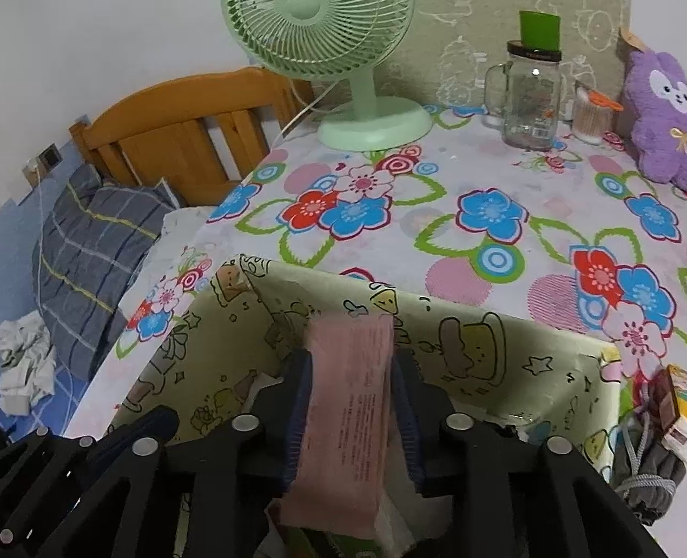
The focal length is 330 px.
Along the optical axis, what's the offset from the pink tissue pack at 348,413 to pixel 107,51? Answer in millimetres. Answer: 449 mm.
Give me the depth of pixel 278,228. Answer in millimetres. Answer: 342 mm.
Which is nearer to the camera, would you say: the worktop at 515,251 or the open box at 461,338? Answer: The open box.
which one is more distant pixel 153,416 or pixel 279,210 Answer: Pixel 279,210.
How far is pixel 203,316 from me, looking through this camera? Answer in millimetres. Answer: 158 mm.
Determine whether pixel 365,233 or pixel 196,324 is closer to the camera. Answer: Pixel 196,324.
How far do you reckon the pink tissue pack at 348,413 is from the worktop at 515,251? Answer in millimetres. Answer: 223 mm.
I'd like to know the distance between pixel 203,316 and the open box at 461,338. Answer in millimetres. Answer: 123 mm.
